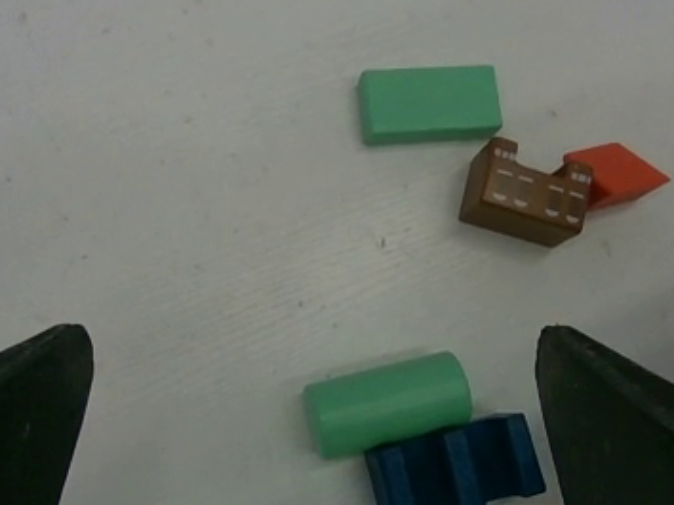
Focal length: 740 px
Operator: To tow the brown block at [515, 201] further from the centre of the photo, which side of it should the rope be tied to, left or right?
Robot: right
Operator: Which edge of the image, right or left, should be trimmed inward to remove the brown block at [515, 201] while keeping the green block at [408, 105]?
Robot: right
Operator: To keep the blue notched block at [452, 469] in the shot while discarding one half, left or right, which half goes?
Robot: left
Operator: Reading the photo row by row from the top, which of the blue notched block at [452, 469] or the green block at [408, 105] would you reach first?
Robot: the green block
